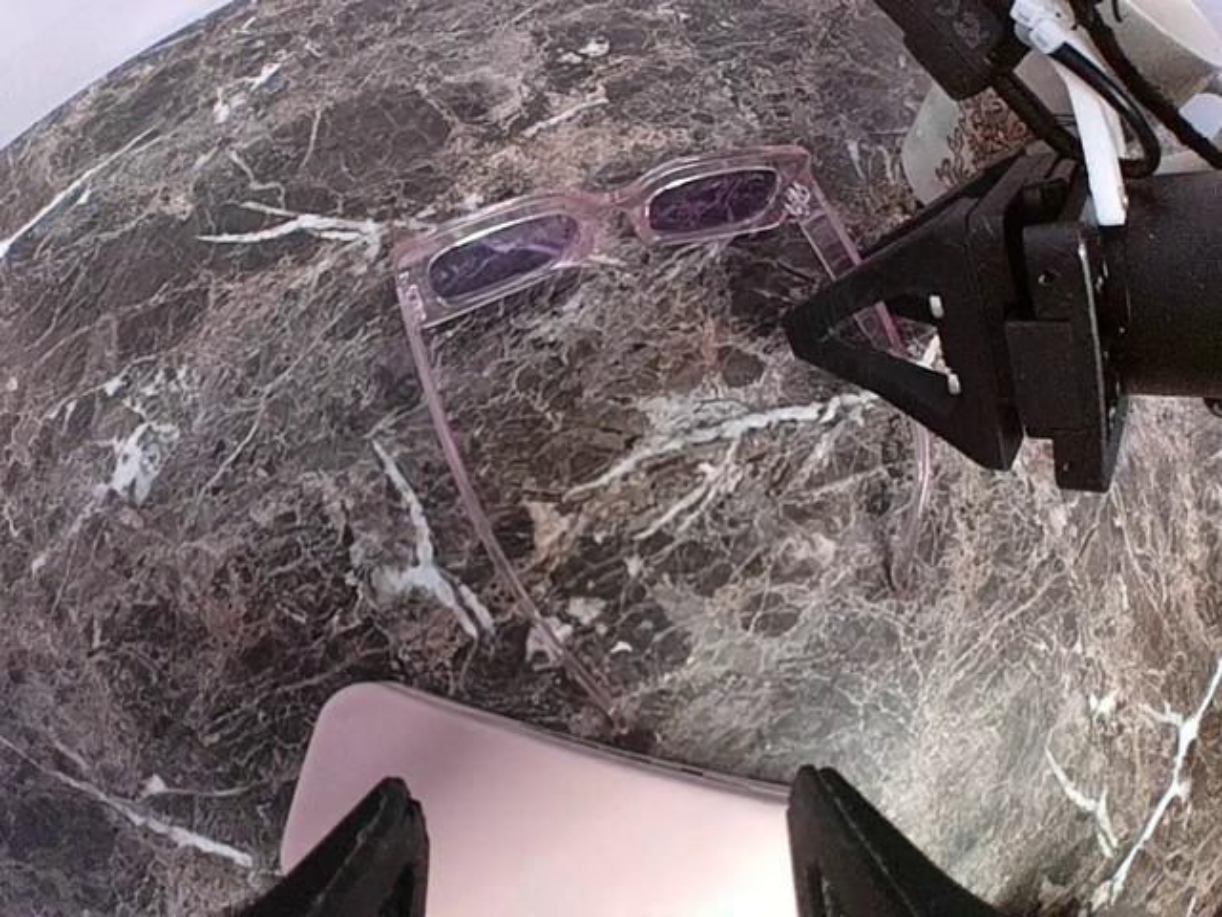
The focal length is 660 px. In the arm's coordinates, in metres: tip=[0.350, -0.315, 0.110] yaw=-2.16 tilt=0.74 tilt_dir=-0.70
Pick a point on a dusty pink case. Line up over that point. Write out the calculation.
Dusty pink case: pixel (548, 826)
Where the gripper would land: (583, 756)
Gap right in the picture ≈ -0.009 m
Gap up in the picture ≈ -0.019 m
Picture right, in the arm's axes = (cos(yaw), sin(yaw)) = (cos(-2.16), sin(-2.16)) = (-0.556, -0.831)
Picture up, in the arm's axes = (-sin(yaw), cos(yaw)) = (0.831, -0.556)
Move = gap right × picture right + gap up × picture up = -0.009 × (-0.556, -0.831) + (-0.019) × (0.831, -0.556) = (-0.011, 0.018) m
New position = tip + move = (0.350, -0.315) + (-0.011, 0.018) = (0.339, -0.297) m
Distance to move = √((-0.011)² + 0.018²) = 0.021 m
Already lined up (within 0.02 m)? 0.021 ≥ 0.02, so no
